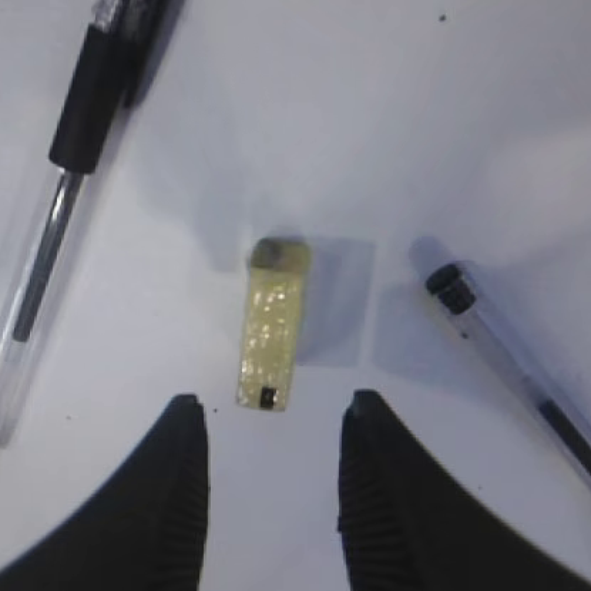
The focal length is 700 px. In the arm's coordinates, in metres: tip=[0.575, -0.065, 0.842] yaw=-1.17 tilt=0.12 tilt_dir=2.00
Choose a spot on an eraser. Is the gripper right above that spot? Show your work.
Eraser: pixel (274, 322)
Going straight down, the gripper lands at: (281, 338)
Offset right in the image ≈ -0.002 m
Offset up in the image ≈ 0.003 m
Image right, in the arm's axes = (cos(yaw), sin(yaw)) = (cos(-1.17), sin(-1.17)) = (0.390, -0.921)
Image up, in the arm's axes = (-sin(yaw), cos(yaw)) = (0.921, 0.390)
Move = offset right * image right + offset up * image up = -0.002 * (0.390, -0.921) + 0.003 * (0.921, 0.390) = (0.002, 0.003) m
New position = tip + move = (0.575, -0.065) + (0.002, 0.003) = (0.577, -0.062) m
Distance to move = sqrt(0.002^2 + 0.003^2) = 0.004 m
Lined up (within 0.02 m)? 0.004 < 0.02, so yes
